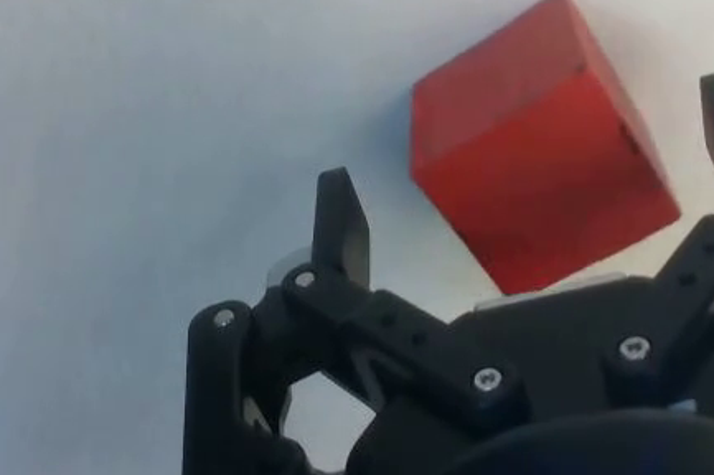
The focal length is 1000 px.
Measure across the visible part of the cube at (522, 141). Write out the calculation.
Real span ≈ 6.7 cm
Edges: (470, 48), (592, 263)
Span in pixels = √((592 − 470)² + (263 − 48)²) = 247 px
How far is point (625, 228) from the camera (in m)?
0.242
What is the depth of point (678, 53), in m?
0.271
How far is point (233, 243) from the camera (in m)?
0.309
